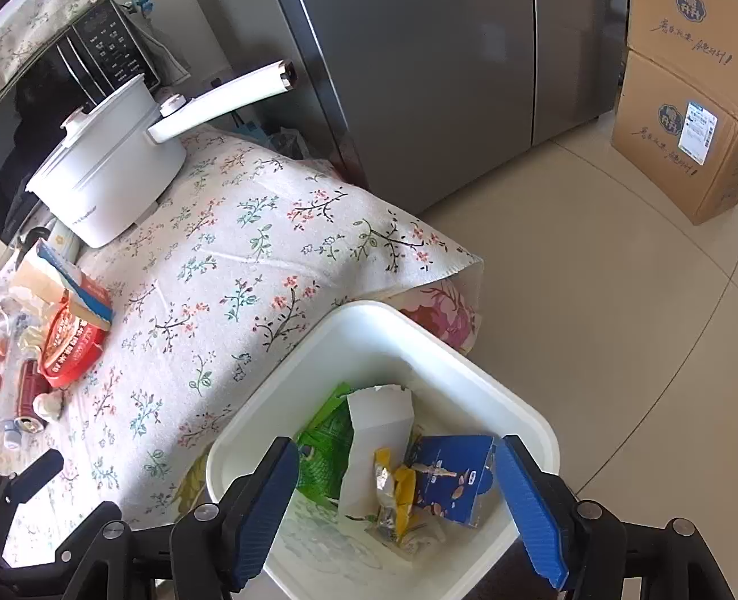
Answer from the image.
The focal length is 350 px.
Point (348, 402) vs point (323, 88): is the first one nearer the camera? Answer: yes
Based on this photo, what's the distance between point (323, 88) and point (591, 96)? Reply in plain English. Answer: The direct distance between point (323, 88) and point (591, 96) works out to 70.0 cm.
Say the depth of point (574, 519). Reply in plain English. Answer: From where the picture was taken, point (574, 519) is about 6.0 cm away.
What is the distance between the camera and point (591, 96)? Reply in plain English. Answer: From where the picture was taken, point (591, 96) is about 64.7 cm away.
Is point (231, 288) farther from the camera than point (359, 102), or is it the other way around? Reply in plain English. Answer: Between point (231, 288) and point (359, 102), the one lying at greater depth is point (359, 102).
